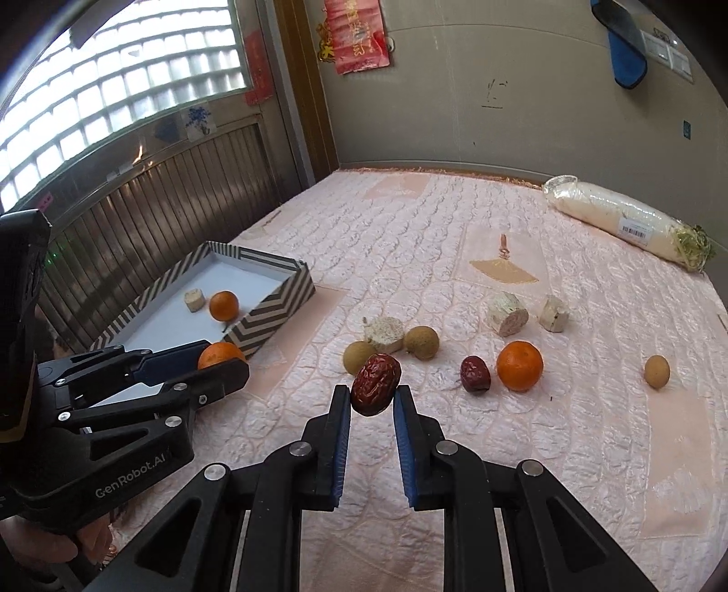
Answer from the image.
What would the red date measure tip to tip (mm)? -> 28 mm
I need to know which is nearer the camera, the tangerine or the red date. -> the red date
For my lab report, what is the width of the red date (mm)? -> 18 mm
What's the camera depth reading for the pink quilted bed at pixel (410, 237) (mm)? -> 336 mm
